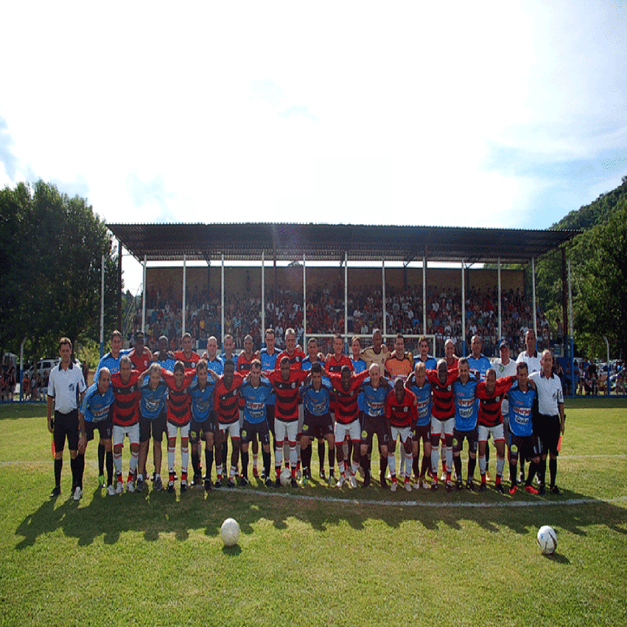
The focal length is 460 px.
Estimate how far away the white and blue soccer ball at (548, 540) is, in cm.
502.0
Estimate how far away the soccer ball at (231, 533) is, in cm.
521.1
